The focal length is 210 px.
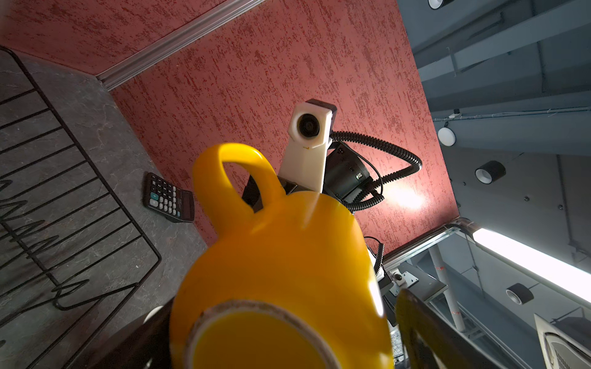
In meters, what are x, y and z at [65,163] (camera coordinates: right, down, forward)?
(-0.429, -0.035, 0.389)

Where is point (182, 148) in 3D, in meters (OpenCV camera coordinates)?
(-0.378, -0.113, 0.712)

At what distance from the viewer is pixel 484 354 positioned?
0.062m

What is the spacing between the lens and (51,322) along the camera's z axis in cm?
27.6

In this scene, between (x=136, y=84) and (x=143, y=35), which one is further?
(x=136, y=84)

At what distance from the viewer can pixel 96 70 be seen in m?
0.591

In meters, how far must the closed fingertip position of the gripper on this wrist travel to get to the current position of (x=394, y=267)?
0.954

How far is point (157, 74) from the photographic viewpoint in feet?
2.156

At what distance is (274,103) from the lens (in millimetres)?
713

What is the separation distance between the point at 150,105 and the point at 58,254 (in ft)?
1.650

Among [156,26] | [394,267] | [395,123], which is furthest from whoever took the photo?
[394,267]

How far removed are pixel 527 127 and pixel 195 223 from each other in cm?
279.9

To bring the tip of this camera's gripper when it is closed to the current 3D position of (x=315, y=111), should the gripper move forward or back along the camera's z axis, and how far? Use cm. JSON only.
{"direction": "forward", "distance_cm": 8.8}

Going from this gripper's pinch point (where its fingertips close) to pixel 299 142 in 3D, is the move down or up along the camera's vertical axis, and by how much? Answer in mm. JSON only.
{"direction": "up", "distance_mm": 87}

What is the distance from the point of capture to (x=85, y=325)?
0.308 metres

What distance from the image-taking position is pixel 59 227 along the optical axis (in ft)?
1.095

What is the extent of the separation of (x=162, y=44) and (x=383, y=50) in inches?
27.82

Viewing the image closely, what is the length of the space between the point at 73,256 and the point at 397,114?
91.2 cm

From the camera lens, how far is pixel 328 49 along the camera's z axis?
2.281 ft

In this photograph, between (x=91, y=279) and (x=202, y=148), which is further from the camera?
(x=202, y=148)

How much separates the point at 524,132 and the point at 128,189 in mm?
2953

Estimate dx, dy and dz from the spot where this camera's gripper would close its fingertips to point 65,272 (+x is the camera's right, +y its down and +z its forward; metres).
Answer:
(-0.345, 0.076, 0.220)

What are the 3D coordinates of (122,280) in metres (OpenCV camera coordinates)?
(-0.322, 0.173, 0.392)

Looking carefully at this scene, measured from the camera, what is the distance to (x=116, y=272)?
1.268 feet

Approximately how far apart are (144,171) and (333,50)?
0.685 m

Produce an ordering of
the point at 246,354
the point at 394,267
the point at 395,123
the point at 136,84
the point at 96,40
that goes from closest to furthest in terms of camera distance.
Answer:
the point at 246,354 < the point at 96,40 < the point at 136,84 < the point at 395,123 < the point at 394,267

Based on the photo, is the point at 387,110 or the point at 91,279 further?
the point at 387,110
